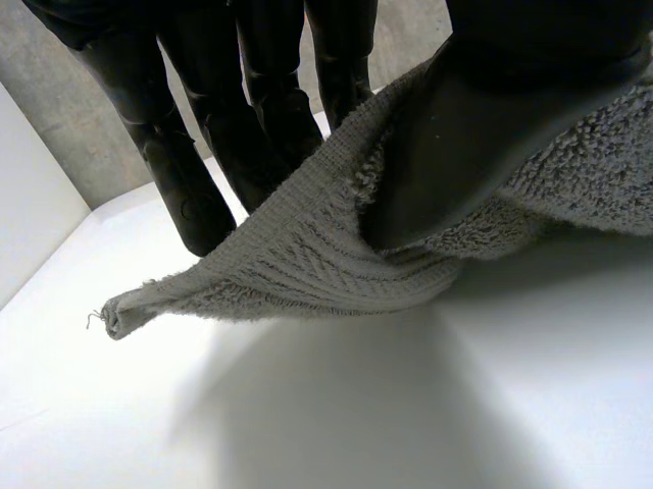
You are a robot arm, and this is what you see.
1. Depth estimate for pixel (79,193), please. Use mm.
682
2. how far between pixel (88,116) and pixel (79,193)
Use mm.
132
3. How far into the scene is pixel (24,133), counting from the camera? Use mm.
589
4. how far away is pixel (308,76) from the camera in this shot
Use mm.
681
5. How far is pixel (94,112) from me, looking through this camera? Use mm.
637
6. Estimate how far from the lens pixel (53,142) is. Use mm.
641
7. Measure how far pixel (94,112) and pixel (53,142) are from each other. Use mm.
83
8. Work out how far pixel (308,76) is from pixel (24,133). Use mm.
444
